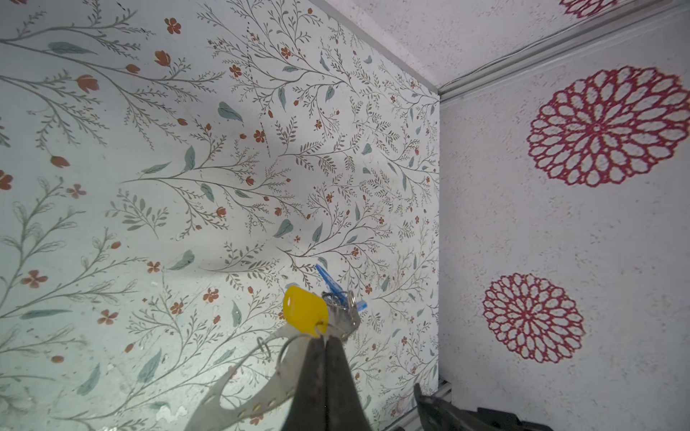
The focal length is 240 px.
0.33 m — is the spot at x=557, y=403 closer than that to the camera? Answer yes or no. no
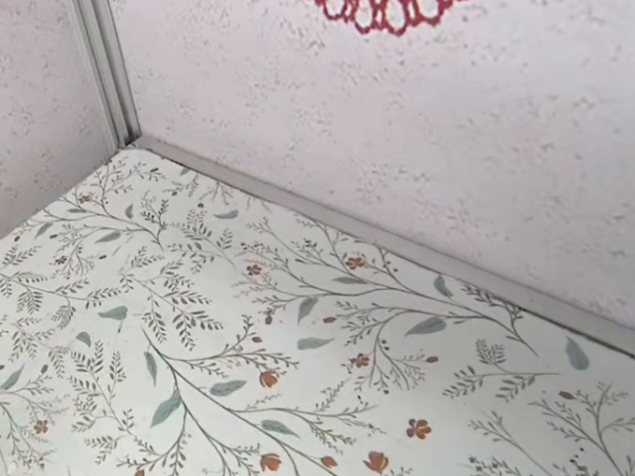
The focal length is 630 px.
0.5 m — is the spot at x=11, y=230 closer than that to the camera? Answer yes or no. no
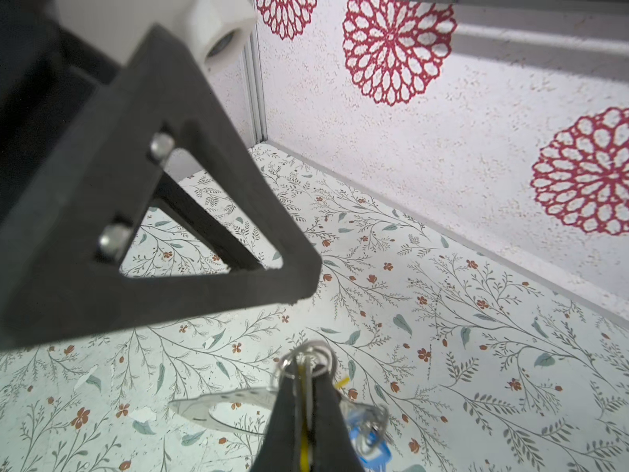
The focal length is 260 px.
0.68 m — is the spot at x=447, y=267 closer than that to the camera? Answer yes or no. yes
